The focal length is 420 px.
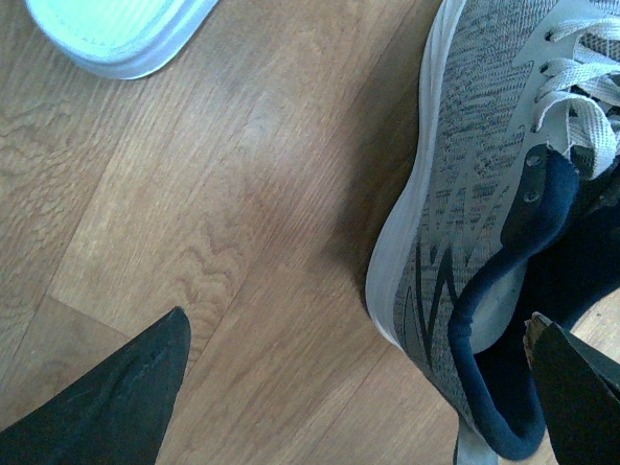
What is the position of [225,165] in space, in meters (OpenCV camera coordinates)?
(-0.049, -0.039, 0.241)

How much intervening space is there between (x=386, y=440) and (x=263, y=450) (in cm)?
8.7

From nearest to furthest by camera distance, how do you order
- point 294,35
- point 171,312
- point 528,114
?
point 171,312 < point 528,114 < point 294,35

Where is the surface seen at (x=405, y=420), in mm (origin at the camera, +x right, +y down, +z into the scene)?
(67, 133, 291)

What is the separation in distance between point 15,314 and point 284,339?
0.17 m

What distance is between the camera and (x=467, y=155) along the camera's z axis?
0.17m

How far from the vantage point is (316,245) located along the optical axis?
255 millimetres

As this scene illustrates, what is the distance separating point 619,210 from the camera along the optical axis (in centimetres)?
14.6

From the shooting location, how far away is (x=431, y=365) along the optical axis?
17.4cm

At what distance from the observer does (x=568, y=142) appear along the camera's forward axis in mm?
135

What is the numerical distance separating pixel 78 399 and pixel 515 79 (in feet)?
0.57

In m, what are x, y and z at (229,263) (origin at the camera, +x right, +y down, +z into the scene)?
(-0.049, 0.019, 0.257)

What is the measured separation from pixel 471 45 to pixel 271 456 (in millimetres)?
285

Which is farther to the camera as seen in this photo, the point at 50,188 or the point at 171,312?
the point at 50,188

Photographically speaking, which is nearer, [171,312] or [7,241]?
[171,312]

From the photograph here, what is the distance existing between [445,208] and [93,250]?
0.20 m

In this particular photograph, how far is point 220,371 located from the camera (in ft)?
0.90

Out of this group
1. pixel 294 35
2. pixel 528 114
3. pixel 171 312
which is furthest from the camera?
pixel 294 35

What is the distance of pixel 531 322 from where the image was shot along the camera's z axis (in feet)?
0.32

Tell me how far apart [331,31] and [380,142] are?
66mm

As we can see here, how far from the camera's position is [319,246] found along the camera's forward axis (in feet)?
0.84

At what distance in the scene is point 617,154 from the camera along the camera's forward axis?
14.3 cm
